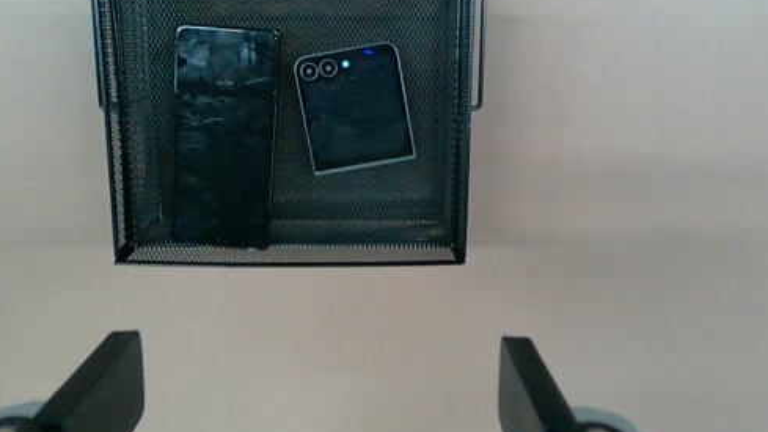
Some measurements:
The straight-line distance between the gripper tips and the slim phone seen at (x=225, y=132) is 27.9cm.
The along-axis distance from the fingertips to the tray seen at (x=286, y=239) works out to 28.0cm.
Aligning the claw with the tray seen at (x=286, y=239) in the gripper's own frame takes 4.6cm left and 5.4cm down.
